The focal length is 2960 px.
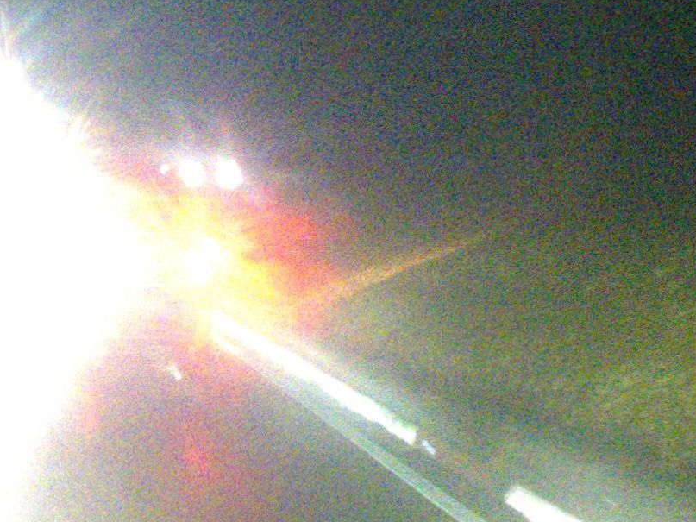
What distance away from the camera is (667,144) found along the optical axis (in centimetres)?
3404

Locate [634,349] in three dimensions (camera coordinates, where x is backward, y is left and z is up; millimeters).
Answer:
(-21282, -2039, -632)

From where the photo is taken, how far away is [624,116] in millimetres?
37335

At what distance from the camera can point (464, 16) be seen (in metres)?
48.9

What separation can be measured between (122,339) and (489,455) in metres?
6.09

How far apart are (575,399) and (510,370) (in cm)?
275

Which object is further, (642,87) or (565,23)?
(565,23)

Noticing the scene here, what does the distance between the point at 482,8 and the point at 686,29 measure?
13.2 meters

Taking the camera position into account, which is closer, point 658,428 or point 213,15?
point 658,428

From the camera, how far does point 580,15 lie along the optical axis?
4491 cm

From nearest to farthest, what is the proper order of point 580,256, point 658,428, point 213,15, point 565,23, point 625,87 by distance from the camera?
point 658,428, point 580,256, point 625,87, point 565,23, point 213,15

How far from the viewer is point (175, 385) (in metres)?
22.4

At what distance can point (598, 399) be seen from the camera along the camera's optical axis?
20168 mm

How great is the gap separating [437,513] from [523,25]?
102 feet

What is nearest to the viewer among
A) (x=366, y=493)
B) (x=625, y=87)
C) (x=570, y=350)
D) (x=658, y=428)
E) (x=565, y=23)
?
(x=366, y=493)

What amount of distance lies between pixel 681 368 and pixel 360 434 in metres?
2.21

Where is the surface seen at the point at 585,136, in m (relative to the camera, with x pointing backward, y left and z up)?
(-39.40, -3.14, 1.63)

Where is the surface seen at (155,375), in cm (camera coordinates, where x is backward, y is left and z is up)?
(-2231, 145, -86)

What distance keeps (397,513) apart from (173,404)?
307 inches

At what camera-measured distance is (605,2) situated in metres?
38.1

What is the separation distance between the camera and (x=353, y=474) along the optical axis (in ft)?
54.1

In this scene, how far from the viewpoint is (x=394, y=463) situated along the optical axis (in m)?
17.4

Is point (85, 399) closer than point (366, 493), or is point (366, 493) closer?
point (366, 493)
